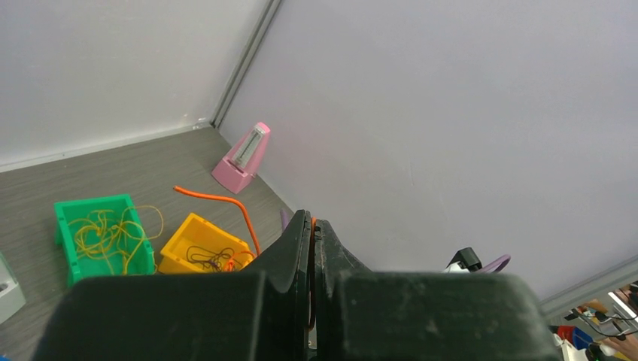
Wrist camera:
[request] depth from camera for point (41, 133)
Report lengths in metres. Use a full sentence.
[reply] The camera sees point (41, 133) at a depth of 0.652 m.
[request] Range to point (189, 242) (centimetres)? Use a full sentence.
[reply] From where the picture was taken, point (189, 242) is about 72.7 cm away.
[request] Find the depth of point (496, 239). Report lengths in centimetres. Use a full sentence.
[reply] The z-distance from the camera to point (496, 239) is 78.4 cm.
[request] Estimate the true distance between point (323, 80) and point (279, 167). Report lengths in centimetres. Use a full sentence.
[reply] A string stretched from point (323, 80) to point (279, 167) would measure 31.1 cm.
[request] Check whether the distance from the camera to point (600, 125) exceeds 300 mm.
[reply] Yes
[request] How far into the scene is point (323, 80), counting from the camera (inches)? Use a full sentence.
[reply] Measured from the camera, point (323, 80) is 34.4 in away.
